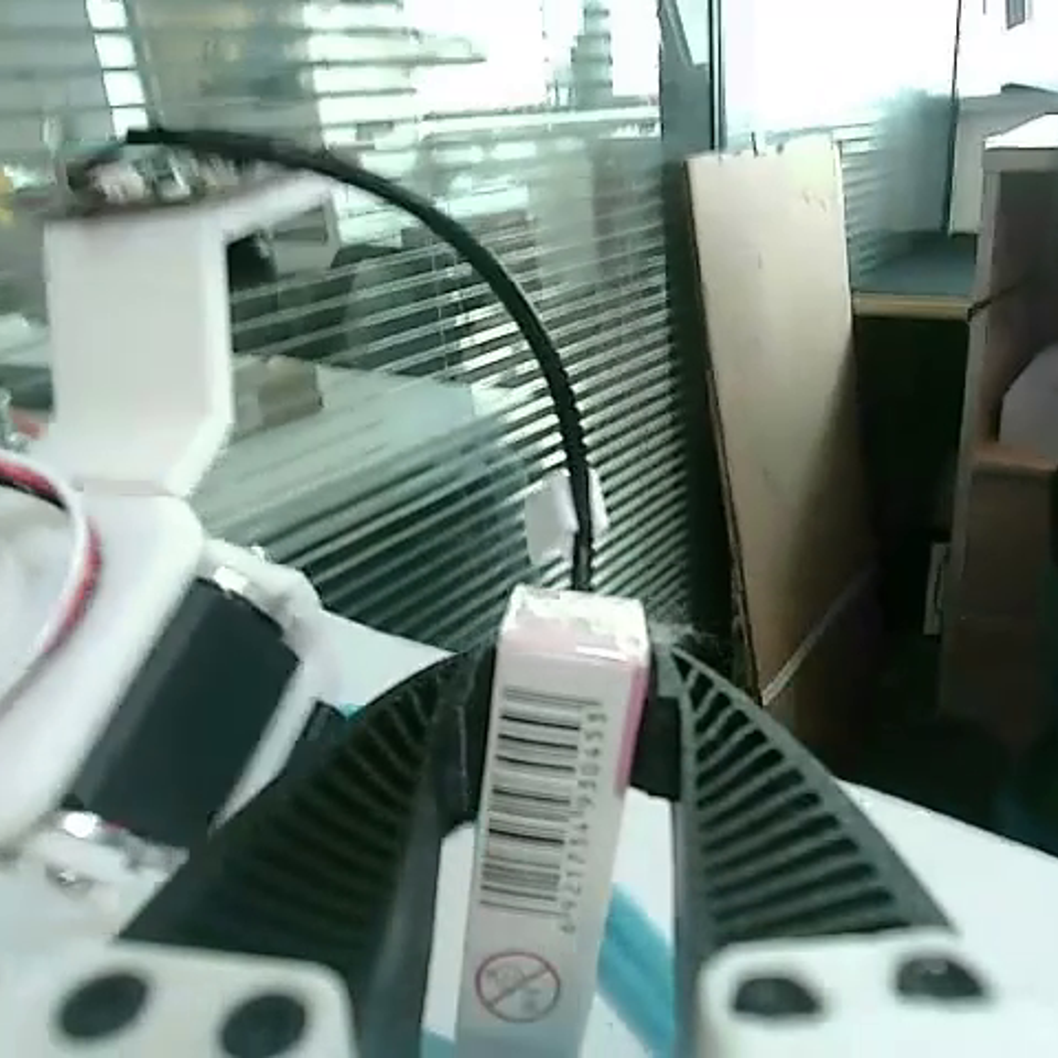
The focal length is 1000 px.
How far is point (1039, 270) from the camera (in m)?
1.090
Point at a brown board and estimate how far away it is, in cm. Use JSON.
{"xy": [765, 210], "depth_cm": 110.8}
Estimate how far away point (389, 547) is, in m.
0.847
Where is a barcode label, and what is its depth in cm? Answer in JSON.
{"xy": [530, 810], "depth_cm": 12.6}
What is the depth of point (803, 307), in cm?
118.4
